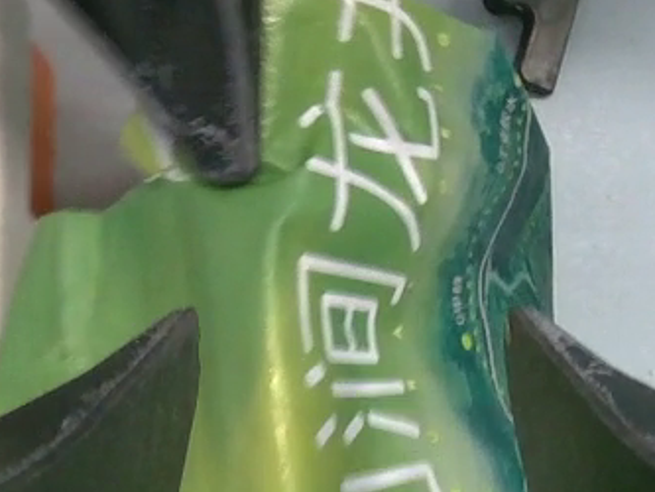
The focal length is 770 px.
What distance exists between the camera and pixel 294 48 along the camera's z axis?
17.8 centimetres

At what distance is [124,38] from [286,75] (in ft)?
0.132

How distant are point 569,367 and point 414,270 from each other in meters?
0.094

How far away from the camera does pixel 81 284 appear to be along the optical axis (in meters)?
0.188

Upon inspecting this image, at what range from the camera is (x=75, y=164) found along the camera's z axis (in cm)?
39.4

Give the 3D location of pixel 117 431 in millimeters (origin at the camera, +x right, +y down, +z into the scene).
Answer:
(-25, 22, 95)

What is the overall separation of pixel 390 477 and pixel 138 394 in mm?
93

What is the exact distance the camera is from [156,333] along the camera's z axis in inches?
4.98

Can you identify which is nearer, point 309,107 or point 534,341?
point 534,341

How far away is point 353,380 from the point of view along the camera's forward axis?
17.9cm

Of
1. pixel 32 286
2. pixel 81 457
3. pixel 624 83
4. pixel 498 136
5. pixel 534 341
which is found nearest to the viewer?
pixel 81 457

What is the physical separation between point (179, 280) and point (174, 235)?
0.036 feet

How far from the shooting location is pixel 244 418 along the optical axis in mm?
165

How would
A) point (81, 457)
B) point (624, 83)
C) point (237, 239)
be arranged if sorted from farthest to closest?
point (624, 83), point (237, 239), point (81, 457)

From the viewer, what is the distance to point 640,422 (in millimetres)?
86

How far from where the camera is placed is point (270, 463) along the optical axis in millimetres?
163

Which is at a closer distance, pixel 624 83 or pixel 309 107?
pixel 309 107

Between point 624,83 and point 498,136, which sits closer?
point 498,136

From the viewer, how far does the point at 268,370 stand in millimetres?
165

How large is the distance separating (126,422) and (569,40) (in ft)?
1.069

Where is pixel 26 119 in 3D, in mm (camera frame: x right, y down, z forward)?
(-112, -47, 288)

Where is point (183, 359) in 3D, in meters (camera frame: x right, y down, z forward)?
(-0.024, 0.018, 0.129)

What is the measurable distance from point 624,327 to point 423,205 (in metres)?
0.193
